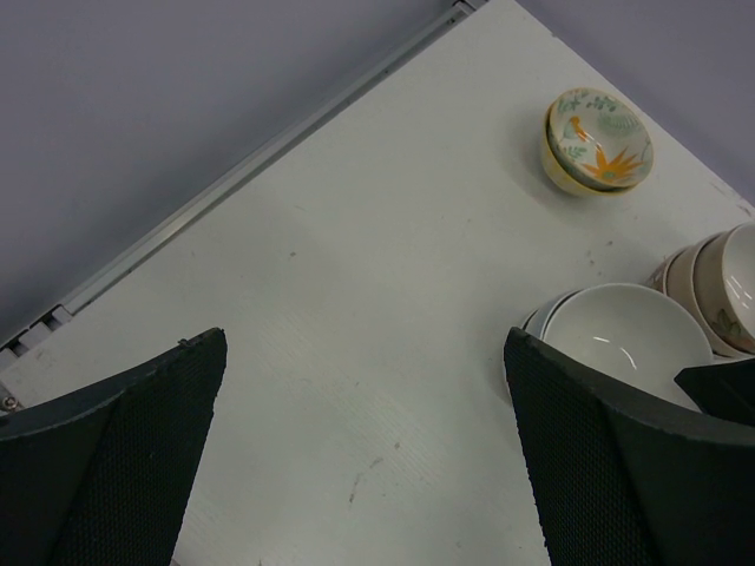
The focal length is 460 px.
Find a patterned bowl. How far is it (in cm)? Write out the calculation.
Position in the image: (602, 140)
Edges: (557, 99), (639, 180)
Size in pixels = √((639 − 557)² + (180 − 99)²) = 115 px
Real size ≈ 12.1 cm
Depth = focal length × real size / size in pixels = 460 × 12.1 / 115 = 48.4 cm
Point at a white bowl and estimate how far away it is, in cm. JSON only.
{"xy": [619, 329], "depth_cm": 37.5}
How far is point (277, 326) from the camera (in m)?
0.397
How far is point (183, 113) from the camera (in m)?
0.369
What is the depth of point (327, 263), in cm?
42.6
